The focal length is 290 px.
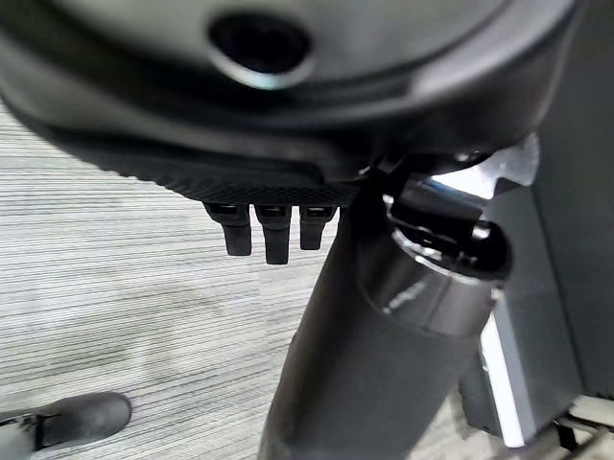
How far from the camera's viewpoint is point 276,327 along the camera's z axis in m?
0.634

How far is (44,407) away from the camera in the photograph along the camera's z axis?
1.454 feet

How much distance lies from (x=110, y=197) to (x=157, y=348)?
29.6cm

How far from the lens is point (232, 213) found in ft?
0.370

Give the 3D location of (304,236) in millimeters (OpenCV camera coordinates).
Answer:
(-8, -3, 146)

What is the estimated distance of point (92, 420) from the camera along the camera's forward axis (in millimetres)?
439

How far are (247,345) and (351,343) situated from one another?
1.919 feet

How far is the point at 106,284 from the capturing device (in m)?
0.522

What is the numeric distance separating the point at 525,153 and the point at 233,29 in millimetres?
64

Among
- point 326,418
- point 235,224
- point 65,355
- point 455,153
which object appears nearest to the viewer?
point 455,153

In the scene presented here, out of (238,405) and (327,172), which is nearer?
(327,172)

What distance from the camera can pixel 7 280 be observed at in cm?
46.6

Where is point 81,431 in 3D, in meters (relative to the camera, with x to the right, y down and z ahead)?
(-0.357, 0.284, 0.428)

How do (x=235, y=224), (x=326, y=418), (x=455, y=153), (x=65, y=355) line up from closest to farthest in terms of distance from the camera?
(x=455, y=153), (x=326, y=418), (x=235, y=224), (x=65, y=355)

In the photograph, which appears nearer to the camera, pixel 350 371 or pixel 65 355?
pixel 350 371

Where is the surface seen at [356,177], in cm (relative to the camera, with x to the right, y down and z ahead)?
(0.8, -1.5, 6.9)

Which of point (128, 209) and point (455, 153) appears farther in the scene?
point (128, 209)

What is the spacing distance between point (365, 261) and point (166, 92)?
0.049m

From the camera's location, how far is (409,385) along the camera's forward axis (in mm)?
71

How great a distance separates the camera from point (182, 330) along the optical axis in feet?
1.830

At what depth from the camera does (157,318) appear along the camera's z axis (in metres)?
0.545

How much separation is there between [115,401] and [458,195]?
61.6cm

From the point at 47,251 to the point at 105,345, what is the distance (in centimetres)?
18.9
